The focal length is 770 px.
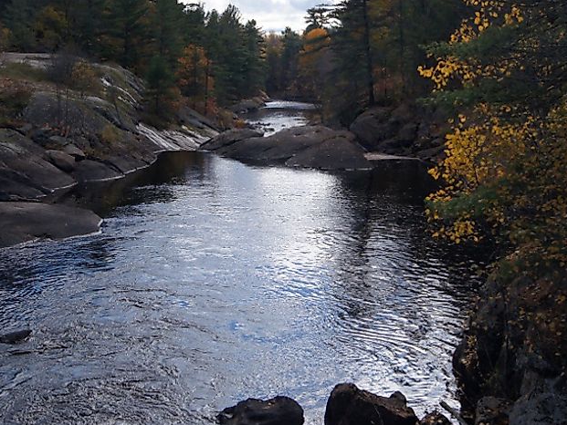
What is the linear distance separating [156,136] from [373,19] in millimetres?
23659

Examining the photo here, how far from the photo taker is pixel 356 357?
1986 centimetres

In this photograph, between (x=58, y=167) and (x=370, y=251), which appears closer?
(x=370, y=251)

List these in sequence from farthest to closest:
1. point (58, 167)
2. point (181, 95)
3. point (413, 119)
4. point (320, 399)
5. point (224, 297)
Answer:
point (181, 95) > point (413, 119) > point (58, 167) > point (224, 297) > point (320, 399)

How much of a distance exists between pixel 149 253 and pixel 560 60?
20.0 m

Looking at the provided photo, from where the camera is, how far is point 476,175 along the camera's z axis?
16272 millimetres

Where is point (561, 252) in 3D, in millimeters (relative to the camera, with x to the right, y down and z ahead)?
(4895, 684, 13700)

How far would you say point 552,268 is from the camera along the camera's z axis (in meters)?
14.4

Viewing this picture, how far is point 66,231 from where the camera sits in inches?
1264

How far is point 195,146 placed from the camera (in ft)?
223

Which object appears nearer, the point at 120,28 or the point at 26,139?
the point at 26,139

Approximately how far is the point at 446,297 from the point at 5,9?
2229 inches

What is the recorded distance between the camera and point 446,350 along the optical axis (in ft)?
66.3

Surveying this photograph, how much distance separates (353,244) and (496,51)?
18601mm

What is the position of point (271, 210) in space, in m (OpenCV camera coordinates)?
(-0.60, -0.15, 38.68)

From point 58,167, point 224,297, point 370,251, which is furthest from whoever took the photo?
point 58,167

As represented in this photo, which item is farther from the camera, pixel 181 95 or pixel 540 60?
pixel 181 95

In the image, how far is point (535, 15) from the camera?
1444 cm

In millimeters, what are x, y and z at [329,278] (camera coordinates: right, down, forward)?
(1558, 2230, 26605)

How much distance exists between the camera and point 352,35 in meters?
72.3

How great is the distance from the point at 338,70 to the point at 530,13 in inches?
2370

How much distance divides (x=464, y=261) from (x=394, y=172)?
2402 centimetres

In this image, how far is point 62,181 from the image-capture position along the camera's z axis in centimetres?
4438
